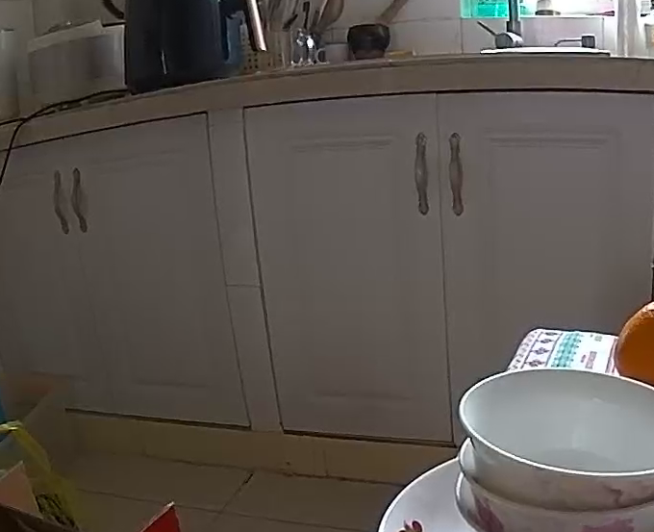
<question>I'd like the distance from the camera to point <241, 351>. A rough figure will do. Tell me briefly.</question>
<answer>Point <241, 351> sits about 1.5 metres away.</answer>
<question>In terms of distance to the camera, which is greater: point <12, 62> or point <186, 515>? Tell me briefly.</question>
<answer>Farther: point <12, 62></answer>
<question>Where along the depth axis is point <117, 158>, counting from the camera? A rough figure will do. Tell me briefly.</question>
<answer>About 1.5 metres from the camera.</answer>
<question>i need the depth for point <43, 93>
A rough figure will do. Tell me briefly.</question>
<answer>I'd say 1.6 metres.</answer>
<question>What's the camera's distance to point <145, 447>? A rough figure will do. Tell me briefly.</question>
<answer>Around 1.7 metres.</answer>
<question>Guess how far point <19, 194> is from the lens. A rough figure will do. Tell me briefly.</question>
<answer>1.6 metres.</answer>
